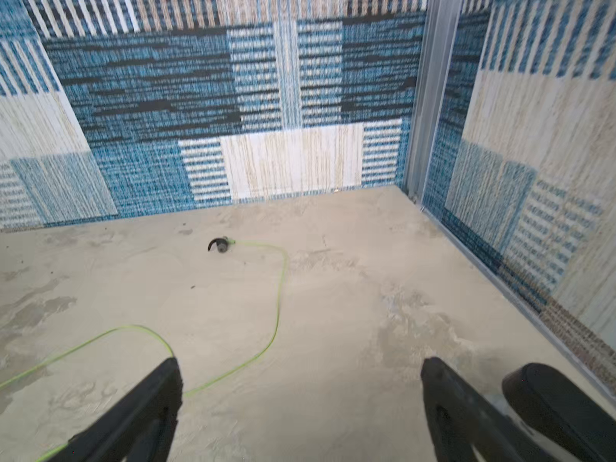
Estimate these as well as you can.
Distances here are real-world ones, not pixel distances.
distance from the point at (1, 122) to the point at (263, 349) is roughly 51.8 centimetres
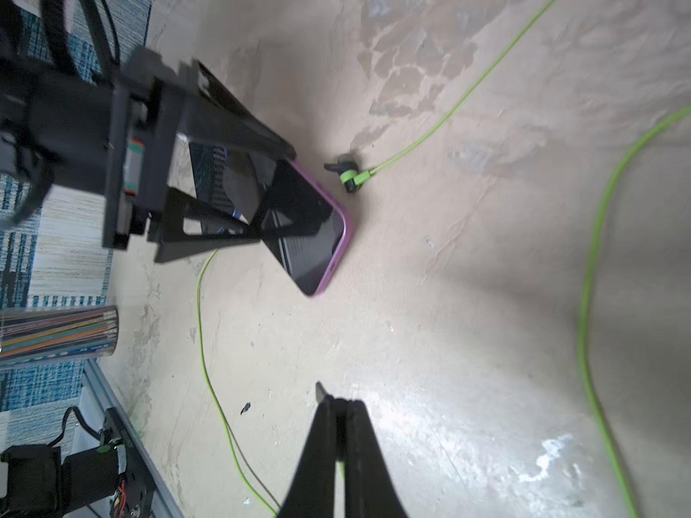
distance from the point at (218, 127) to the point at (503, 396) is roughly 19.8 centimetres
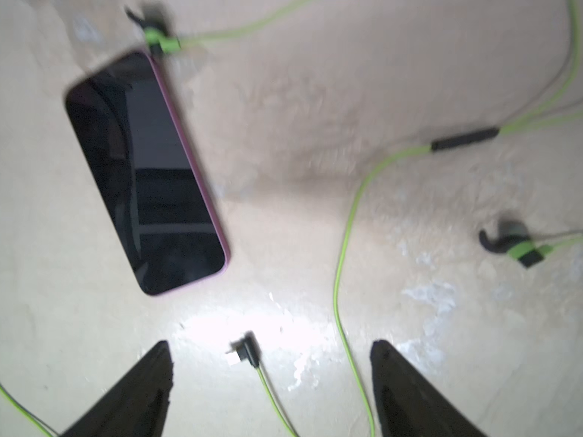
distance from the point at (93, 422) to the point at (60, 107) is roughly 20.9 centimetres
